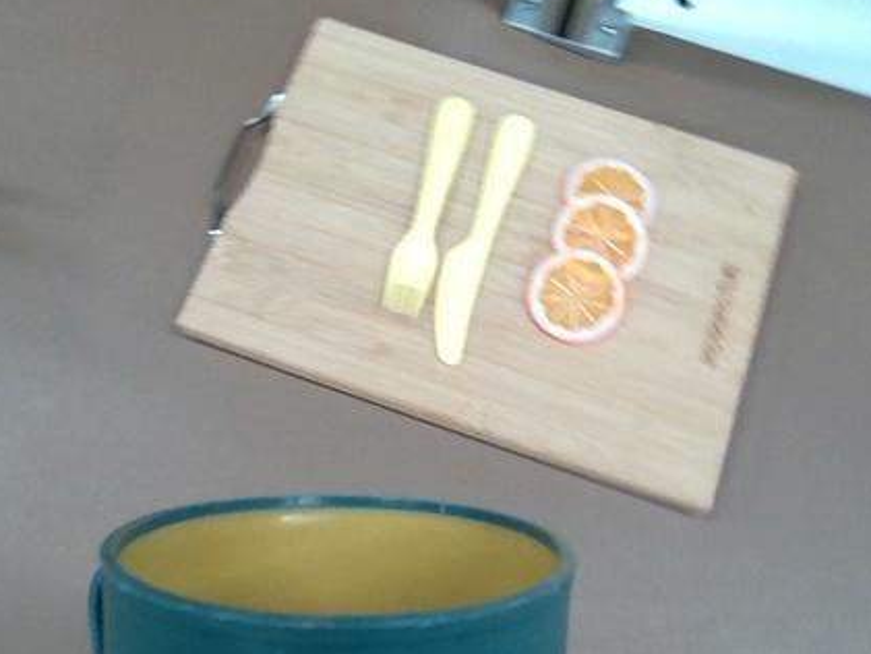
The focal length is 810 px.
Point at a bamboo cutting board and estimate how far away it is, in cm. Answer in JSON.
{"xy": [629, 410], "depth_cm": 46.5}
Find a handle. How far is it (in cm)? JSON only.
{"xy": [452, 121], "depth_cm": 50.6}
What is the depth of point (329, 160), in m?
0.504
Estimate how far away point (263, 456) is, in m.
0.470
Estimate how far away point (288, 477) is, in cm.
46.7
